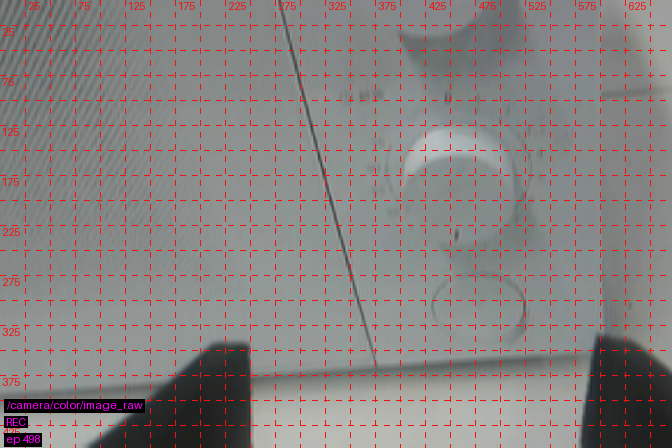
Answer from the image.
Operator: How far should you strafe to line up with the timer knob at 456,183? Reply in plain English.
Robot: For the timer knob at 456,183: 1.5 cm to the right.
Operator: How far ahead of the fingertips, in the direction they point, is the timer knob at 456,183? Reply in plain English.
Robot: Estimated 11.4 cm.
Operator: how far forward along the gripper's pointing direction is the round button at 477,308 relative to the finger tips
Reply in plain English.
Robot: I'd say 14.7 cm.
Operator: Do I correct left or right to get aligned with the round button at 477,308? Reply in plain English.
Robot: Right for the round button at 477,308.
